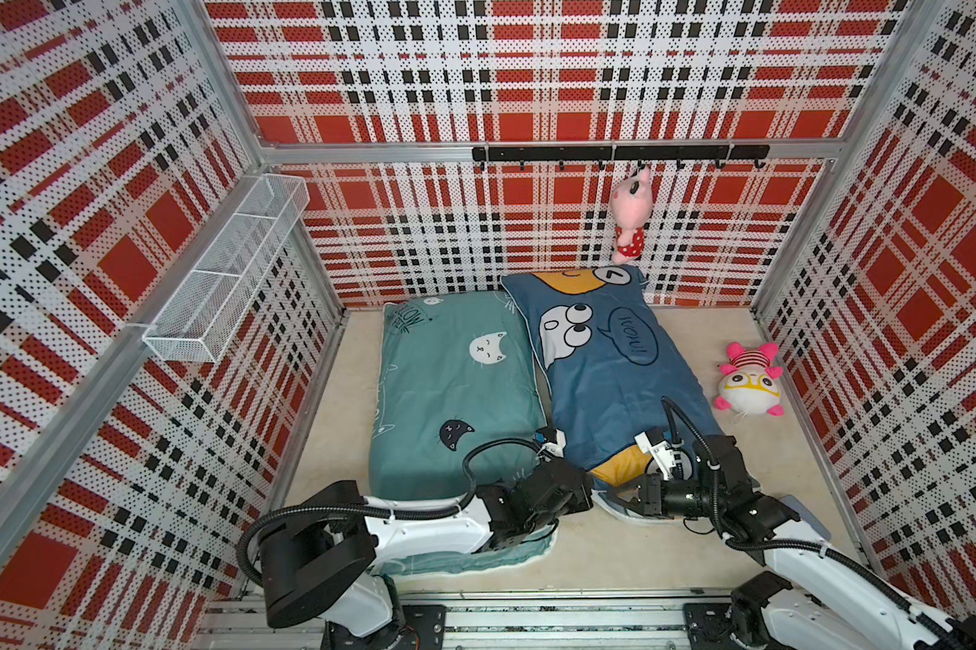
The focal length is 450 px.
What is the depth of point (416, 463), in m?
0.87
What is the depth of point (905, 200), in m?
0.79
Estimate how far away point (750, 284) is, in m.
1.22
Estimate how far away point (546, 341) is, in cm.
100.6
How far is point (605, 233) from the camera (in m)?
1.12
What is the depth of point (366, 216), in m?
1.05
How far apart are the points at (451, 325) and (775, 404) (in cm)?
76.4
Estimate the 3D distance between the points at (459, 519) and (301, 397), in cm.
75.2
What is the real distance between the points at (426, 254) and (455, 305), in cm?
15.6
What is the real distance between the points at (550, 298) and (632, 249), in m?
0.22
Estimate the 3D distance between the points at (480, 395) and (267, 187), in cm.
60.6
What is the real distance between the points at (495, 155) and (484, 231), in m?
0.23
